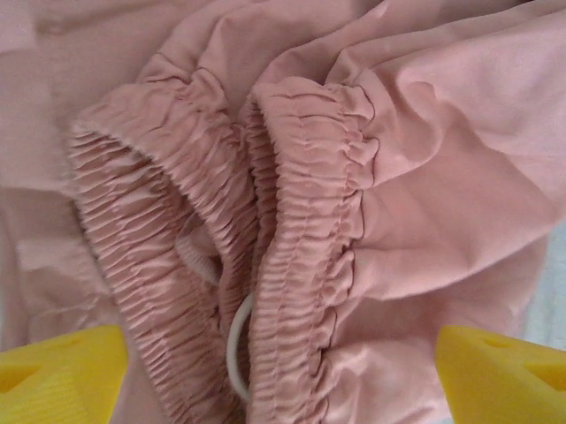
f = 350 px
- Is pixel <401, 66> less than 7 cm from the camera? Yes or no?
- no
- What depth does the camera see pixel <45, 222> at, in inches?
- Roughly 4.7 in.
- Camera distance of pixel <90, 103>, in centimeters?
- It's about 12.1 cm away.
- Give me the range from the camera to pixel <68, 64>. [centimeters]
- Estimated at 11.5 cm.
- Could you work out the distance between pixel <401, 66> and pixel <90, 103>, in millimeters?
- 113 mm
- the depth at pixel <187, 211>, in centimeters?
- Pixel <187, 211> sits about 12.7 cm away.
